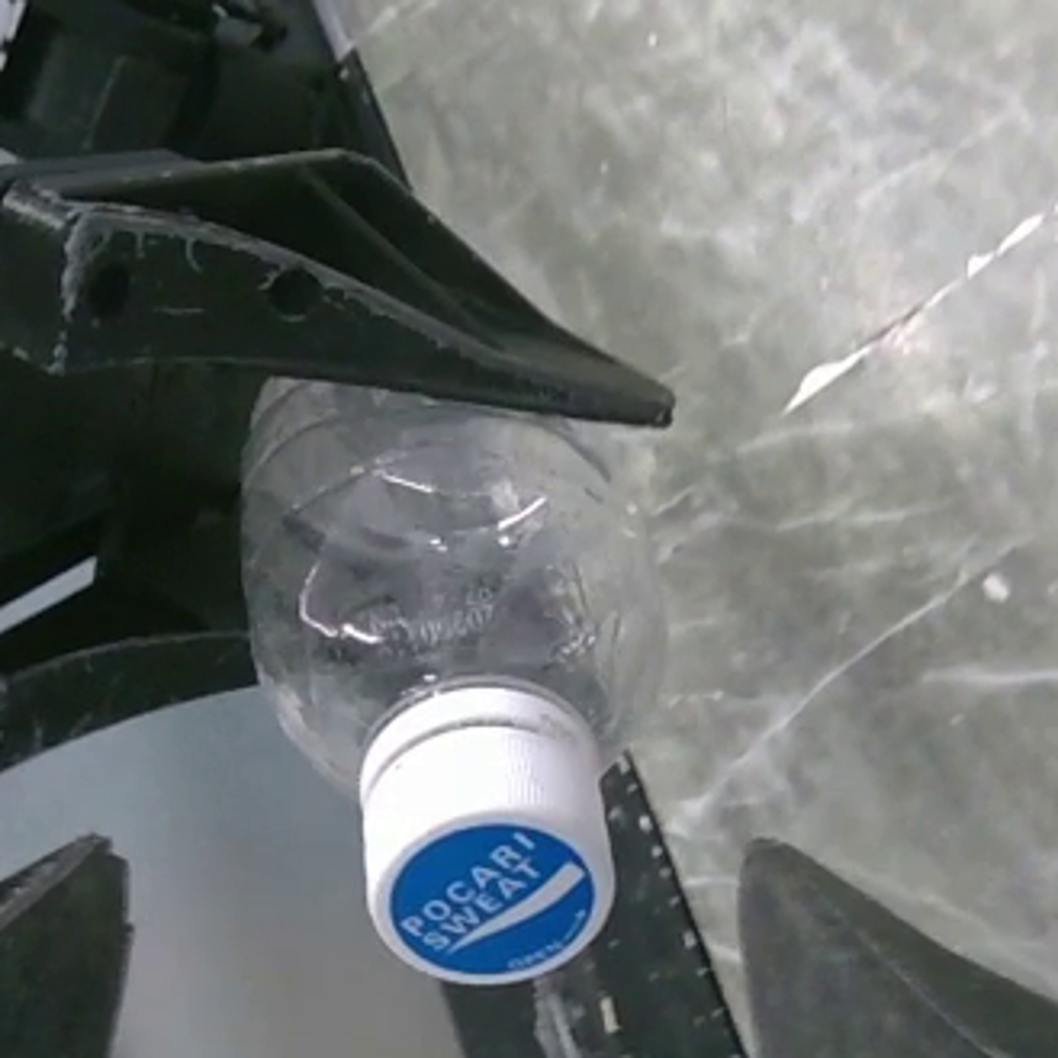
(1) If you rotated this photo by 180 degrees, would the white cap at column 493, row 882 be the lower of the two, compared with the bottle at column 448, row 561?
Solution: no
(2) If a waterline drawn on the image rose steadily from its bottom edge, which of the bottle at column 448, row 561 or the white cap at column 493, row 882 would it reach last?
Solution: the bottle
